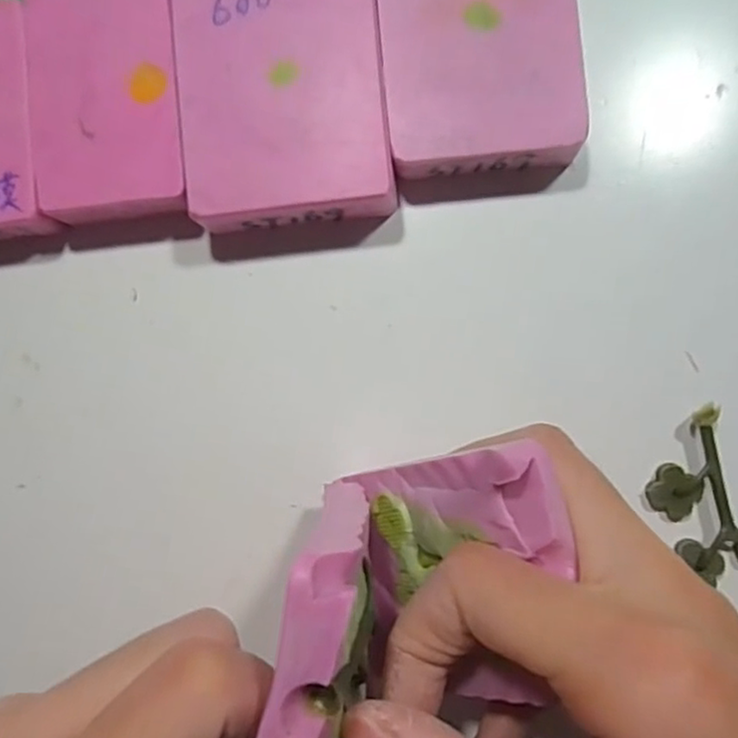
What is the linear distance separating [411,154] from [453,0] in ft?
0.141

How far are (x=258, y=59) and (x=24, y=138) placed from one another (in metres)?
0.072

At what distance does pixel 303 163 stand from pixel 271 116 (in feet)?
0.053

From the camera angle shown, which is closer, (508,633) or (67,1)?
(508,633)

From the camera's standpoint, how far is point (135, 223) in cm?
19.3

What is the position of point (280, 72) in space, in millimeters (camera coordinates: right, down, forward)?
(-24, -82, 176)

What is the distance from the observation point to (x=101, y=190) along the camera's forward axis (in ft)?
0.603

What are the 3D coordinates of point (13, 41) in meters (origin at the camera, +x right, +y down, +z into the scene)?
(-0.103, -0.095, 0.187)

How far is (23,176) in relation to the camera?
18.6 centimetres

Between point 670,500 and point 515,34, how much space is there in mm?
134

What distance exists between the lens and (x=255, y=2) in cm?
17.8

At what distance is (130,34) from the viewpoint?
18.1cm

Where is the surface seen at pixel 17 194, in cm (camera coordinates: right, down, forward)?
(-10.1, -5.0, 18.6)

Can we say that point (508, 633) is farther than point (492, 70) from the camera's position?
No

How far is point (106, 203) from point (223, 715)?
0.137 m

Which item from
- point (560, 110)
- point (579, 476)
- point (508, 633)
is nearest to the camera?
point (508, 633)

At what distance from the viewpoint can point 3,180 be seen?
0.187m

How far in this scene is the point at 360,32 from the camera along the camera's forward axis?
17.6 centimetres

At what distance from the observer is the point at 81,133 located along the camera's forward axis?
0.601 feet

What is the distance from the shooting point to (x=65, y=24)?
18.3cm

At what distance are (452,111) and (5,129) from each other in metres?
0.128

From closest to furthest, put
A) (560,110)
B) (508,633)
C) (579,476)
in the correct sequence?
(508,633)
(579,476)
(560,110)
